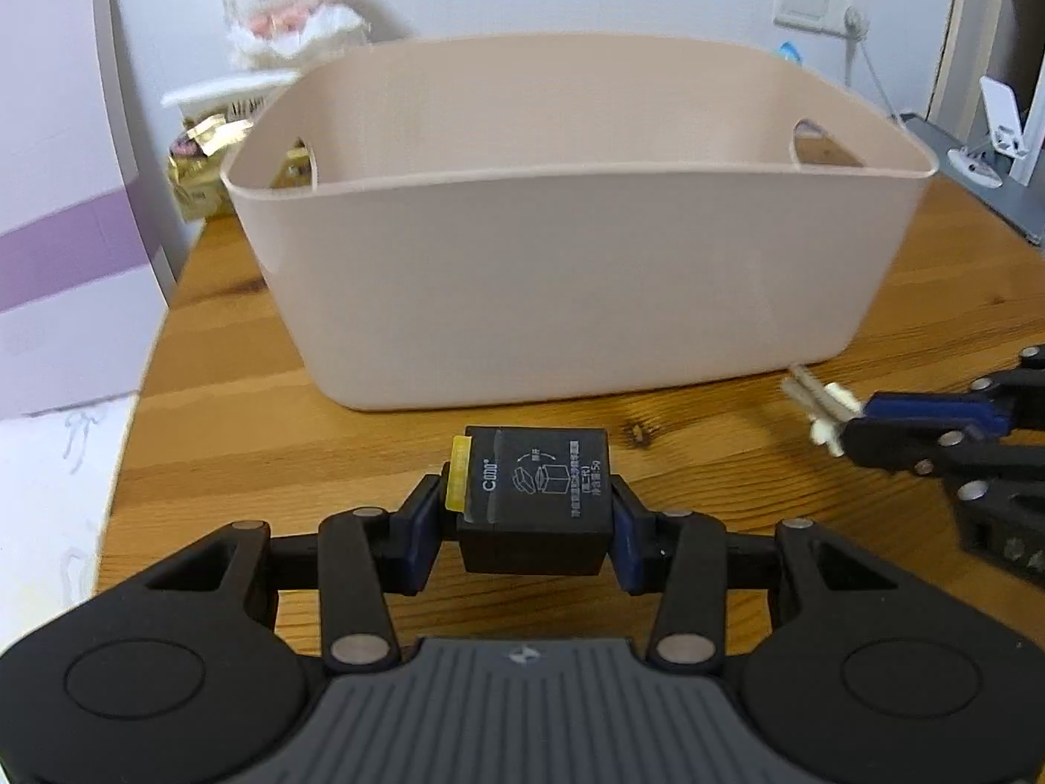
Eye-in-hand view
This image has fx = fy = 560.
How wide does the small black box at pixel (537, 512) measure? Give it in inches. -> 1.4in wide.
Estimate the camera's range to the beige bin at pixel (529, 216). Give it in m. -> Its depth is about 0.166m.
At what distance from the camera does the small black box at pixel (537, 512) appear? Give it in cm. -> Depth: 12.9cm.
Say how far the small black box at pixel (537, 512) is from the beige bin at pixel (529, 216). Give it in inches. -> It's about 3.4in.
